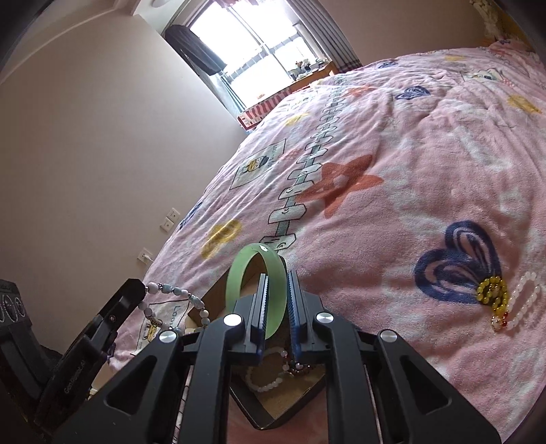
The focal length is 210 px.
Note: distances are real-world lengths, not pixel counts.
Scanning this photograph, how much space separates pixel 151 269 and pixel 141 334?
0.754 feet

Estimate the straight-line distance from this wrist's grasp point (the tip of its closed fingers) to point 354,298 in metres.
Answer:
0.144

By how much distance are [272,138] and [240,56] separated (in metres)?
2.430

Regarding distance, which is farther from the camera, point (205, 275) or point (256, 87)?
point (256, 87)

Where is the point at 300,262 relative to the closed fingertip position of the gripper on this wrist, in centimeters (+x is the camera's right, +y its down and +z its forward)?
(3.7, 1.8, 17.4)

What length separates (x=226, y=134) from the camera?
1876mm

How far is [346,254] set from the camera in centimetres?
26.5

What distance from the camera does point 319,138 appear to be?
0.530 meters

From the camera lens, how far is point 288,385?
0.192 metres

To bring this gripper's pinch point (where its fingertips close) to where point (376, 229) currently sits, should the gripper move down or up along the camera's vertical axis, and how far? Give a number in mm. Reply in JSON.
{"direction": "up", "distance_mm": 31}

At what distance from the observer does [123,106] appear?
3.643 ft

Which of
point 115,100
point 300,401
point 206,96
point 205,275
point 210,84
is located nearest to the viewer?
point 300,401

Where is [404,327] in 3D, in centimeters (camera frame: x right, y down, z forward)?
(13.5, 10.6, 16.9)

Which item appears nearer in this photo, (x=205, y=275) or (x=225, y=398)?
(x=225, y=398)

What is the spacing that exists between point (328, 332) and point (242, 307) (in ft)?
0.137

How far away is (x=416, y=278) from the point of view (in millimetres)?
194

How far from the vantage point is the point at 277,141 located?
695mm

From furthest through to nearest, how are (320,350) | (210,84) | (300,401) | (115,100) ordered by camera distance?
(210,84) > (115,100) > (300,401) > (320,350)

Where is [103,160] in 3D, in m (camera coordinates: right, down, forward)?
(-1.207, -0.458, 1.053)

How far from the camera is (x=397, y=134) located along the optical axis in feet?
1.215

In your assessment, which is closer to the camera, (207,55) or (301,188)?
(301,188)

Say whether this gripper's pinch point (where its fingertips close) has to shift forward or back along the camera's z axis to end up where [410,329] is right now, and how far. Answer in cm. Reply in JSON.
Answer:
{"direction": "forward", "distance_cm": 3.4}

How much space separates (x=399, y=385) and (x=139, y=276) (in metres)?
1.603

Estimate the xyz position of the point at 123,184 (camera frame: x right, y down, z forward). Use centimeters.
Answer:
(-107.2, -29.0, 118.6)

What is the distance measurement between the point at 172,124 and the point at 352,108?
4.897 feet

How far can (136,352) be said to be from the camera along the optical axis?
35.8cm

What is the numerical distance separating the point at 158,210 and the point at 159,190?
0.150 m
